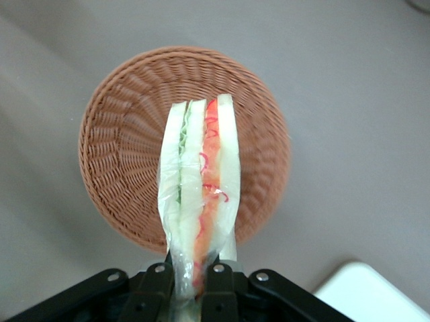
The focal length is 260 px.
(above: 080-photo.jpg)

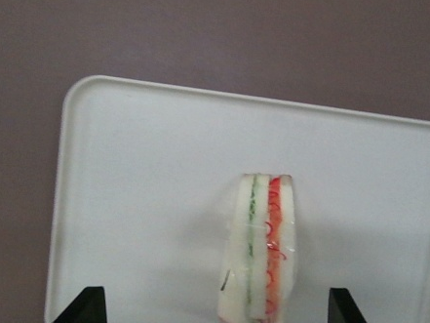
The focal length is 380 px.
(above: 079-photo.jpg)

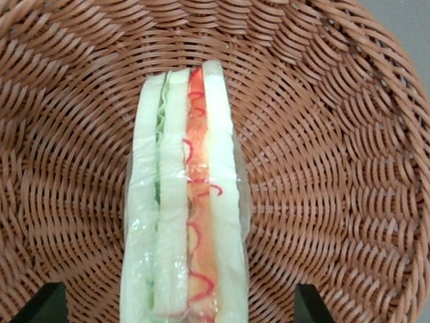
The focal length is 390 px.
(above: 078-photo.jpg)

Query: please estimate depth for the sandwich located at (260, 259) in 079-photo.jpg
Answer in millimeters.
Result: 291 mm.
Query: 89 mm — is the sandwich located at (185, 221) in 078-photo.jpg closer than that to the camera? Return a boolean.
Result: False
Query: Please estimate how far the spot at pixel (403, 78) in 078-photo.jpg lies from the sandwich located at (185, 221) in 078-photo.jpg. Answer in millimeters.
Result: 137 mm.
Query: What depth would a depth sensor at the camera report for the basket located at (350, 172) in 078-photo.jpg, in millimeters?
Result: 251 mm.
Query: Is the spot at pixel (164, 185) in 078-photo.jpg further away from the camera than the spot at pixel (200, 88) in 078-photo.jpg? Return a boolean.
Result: False
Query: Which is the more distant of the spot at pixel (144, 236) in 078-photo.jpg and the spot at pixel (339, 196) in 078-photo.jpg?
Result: The spot at pixel (339, 196) in 078-photo.jpg.
